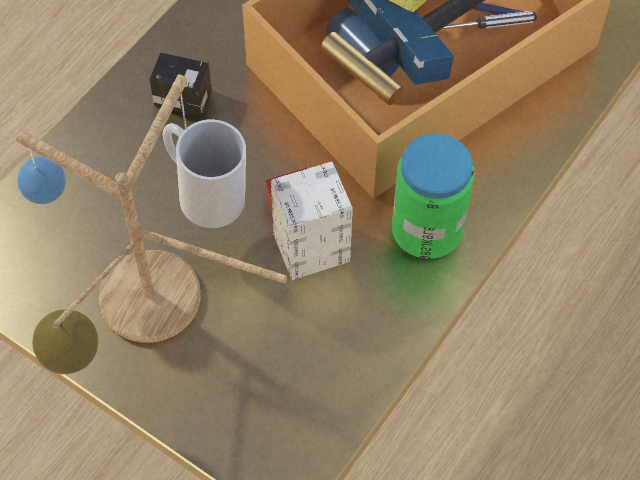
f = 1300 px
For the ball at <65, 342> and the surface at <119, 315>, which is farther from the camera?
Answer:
surface at <119, 315>
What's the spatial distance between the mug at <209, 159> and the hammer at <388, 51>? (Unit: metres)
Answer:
0.25
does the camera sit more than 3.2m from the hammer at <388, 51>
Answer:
no
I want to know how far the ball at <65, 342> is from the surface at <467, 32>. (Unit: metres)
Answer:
0.72
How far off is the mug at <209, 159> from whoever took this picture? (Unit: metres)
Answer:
1.49
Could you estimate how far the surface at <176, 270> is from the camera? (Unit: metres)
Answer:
1.52
